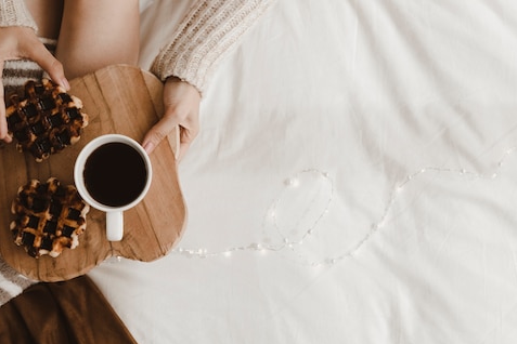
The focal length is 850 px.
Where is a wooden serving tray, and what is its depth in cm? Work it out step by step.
Location: (142, 223)
Edge pixels: (21, 273), (162, 84)
Span in pixels = sqrt((162 - 21)^2 + (273 - 84)^2) = 236 px
Actual span ≈ 27.3 cm
Distance from the camera = focal length * actual span / span in pixels = 850 * 27.3 / 236 = 98.3 cm
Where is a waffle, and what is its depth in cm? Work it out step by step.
Location: (44, 118)
Edge pixels: (7, 108), (82, 128)
Span in pixels = sqrt((82 - 7)^2 + (128 - 108)^2) = 78 px
Actual span ≈ 8.9 cm
Distance from the camera = focal length * actual span / span in pixels = 850 * 8.9 / 78 = 97.0 cm
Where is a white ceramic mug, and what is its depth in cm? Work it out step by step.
Location: (113, 177)
Edge pixels: (112, 134), (114, 240)
Span in pixels = sqrt((114 - 112)^2 + (240 - 134)^2) = 106 px
Actual span ≈ 11.8 cm
Distance from the camera = focal length * actual span / span in pixels = 850 * 11.8 / 106 = 94.6 cm
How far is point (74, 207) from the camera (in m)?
0.954
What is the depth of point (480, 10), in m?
1.152
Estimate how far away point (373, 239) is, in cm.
111.4
